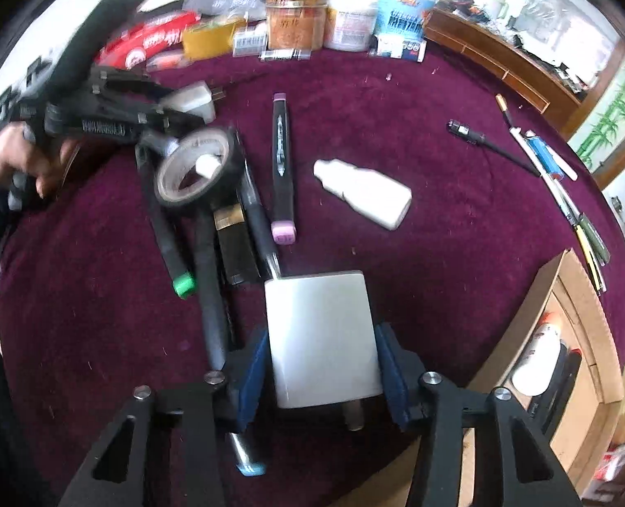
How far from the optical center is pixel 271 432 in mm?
101

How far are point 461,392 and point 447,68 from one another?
48.1cm

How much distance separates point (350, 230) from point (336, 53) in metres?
0.301

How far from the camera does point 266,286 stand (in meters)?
0.107

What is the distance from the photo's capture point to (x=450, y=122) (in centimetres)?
21.0

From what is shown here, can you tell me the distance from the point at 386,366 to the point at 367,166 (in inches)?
5.52

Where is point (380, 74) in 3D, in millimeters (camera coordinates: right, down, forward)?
(83, -229, 253)

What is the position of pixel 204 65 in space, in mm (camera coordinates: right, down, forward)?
(-151, -263, 255)

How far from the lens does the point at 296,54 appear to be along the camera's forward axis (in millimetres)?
256

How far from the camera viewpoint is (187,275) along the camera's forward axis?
118mm

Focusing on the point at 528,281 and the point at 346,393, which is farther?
the point at 528,281

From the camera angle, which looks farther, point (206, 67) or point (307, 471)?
point (206, 67)

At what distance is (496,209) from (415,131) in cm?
10.2

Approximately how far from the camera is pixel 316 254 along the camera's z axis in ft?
0.472

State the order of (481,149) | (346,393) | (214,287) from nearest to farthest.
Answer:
(346,393) < (214,287) < (481,149)

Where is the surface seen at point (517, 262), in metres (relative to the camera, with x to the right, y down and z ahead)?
(0.161, 0.005, 0.151)

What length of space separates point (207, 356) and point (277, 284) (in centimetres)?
5.0

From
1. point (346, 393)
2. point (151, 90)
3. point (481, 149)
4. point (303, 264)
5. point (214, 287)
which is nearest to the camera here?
point (346, 393)

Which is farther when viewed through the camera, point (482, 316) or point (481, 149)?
point (481, 149)

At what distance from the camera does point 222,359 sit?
103 mm

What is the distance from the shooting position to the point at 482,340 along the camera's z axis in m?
0.125

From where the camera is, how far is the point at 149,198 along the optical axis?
0.136 m

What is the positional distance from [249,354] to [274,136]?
14.6 cm
